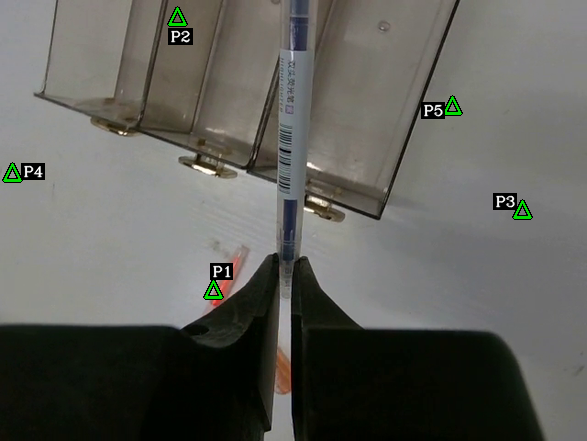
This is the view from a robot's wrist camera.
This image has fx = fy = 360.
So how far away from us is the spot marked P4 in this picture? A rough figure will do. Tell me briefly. Depth: 335 millimeters.
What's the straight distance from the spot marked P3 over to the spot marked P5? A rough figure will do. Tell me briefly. roughly 80 millimeters
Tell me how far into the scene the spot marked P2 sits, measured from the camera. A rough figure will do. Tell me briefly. Close to 218 millimeters.
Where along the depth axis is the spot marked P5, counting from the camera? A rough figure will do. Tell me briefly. About 231 millimeters.
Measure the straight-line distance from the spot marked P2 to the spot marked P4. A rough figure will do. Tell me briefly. approx 243 millimeters
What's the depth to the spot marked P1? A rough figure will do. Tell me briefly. I'd estimate 297 millimeters.
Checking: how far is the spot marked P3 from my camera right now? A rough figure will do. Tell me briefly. It's about 229 millimeters away.
